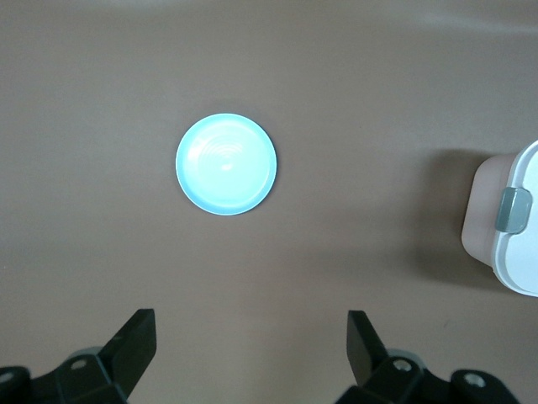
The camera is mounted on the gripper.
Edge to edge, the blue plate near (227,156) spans 7.3 inches.
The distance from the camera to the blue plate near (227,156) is 23.9 inches.
